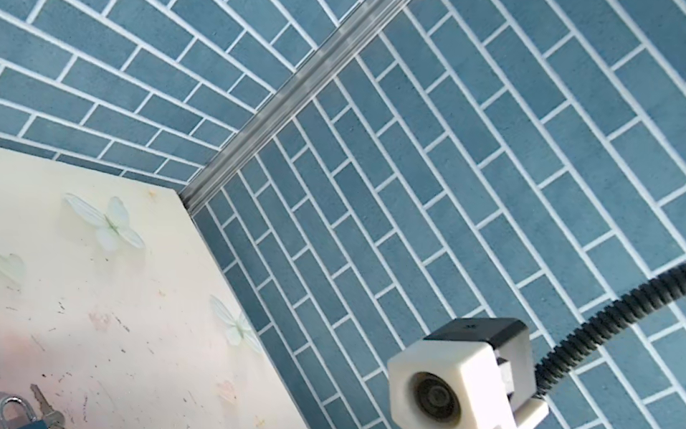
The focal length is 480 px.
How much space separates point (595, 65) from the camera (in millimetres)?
726

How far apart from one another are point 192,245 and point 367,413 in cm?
37.6

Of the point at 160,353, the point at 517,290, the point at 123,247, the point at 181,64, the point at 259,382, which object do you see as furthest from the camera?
the point at 517,290

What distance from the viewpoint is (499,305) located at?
0.723 meters

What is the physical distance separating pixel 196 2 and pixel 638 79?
522 millimetres

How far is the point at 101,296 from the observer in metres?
0.487

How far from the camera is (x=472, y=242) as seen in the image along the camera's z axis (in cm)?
74.2

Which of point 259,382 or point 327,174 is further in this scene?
point 327,174

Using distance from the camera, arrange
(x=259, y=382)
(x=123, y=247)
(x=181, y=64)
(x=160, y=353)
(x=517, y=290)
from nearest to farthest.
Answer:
(x=160, y=353), (x=123, y=247), (x=181, y=64), (x=259, y=382), (x=517, y=290)

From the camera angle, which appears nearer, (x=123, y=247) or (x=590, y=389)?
(x=123, y=247)

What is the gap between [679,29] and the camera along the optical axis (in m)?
0.705

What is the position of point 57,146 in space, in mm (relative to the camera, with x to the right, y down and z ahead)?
(-357, -83, 572)

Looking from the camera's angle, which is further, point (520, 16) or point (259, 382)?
point (520, 16)

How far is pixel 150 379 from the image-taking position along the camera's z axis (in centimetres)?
47.3

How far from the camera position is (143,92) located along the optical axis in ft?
1.993

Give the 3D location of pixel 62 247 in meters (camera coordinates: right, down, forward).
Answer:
(-0.306, 0.029, 0.481)

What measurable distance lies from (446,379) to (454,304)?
1.990 ft

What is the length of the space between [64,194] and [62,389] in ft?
0.833

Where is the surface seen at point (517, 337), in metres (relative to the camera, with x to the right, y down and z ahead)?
(0.054, 0.038, 0.166)

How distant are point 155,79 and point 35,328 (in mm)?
335

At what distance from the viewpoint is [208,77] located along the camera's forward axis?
2.212 feet

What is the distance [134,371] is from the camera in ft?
1.508

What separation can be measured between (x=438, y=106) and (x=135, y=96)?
419 millimetres
